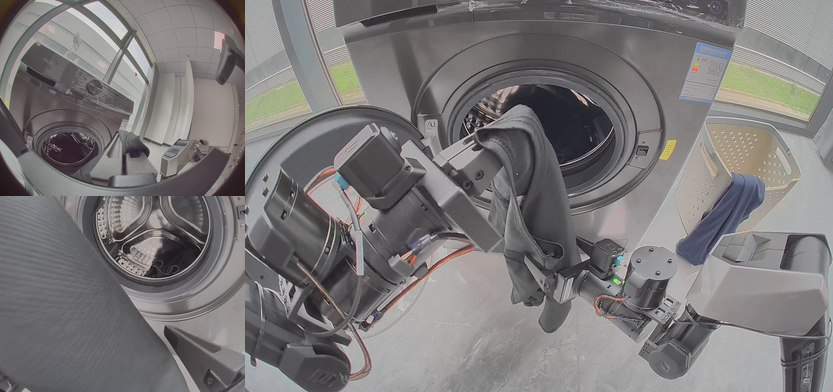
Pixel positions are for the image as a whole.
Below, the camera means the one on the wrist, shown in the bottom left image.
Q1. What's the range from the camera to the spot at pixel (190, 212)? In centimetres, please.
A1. 32.1 centimetres

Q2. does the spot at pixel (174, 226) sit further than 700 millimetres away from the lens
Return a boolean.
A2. False

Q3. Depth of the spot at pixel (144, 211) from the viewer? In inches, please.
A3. 14.5 inches

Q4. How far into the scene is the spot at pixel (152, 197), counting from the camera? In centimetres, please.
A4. 31.9 centimetres

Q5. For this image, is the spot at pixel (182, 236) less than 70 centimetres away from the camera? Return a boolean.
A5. True

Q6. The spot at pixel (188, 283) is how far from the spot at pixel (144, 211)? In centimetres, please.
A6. 34.9 centimetres

